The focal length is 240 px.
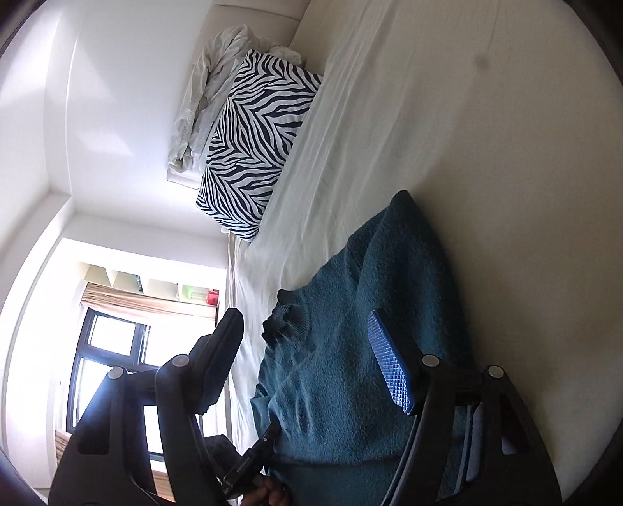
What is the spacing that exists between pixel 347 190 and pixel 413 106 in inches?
5.29

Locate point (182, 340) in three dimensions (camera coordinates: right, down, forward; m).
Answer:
(-1.596, 1.166, 2.683)

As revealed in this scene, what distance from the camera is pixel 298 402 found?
28.0cm

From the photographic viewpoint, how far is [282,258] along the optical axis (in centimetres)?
49.6

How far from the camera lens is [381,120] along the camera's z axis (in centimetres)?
23.4

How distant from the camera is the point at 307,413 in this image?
0.817ft

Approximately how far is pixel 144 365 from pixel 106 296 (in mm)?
1036

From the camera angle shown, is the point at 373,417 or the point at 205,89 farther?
the point at 205,89

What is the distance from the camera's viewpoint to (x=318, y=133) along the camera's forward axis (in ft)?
1.355

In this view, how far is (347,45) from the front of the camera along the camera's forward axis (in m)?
0.341

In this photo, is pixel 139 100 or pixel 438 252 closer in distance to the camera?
pixel 438 252

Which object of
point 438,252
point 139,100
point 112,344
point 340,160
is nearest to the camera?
point 438,252

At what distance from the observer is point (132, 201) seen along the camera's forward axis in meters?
2.128

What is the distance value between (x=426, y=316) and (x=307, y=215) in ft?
0.962

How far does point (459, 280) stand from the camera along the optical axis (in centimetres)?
13.0

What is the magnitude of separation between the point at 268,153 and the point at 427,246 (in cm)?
64.6

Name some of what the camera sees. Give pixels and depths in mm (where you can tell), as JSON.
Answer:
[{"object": "window", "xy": [109, 362]}, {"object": "collar", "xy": [284, 319], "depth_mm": 381}, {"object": "sweater", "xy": [351, 370], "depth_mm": 197}]

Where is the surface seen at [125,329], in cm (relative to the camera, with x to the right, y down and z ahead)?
(-238.3, 105.2, 241.0)
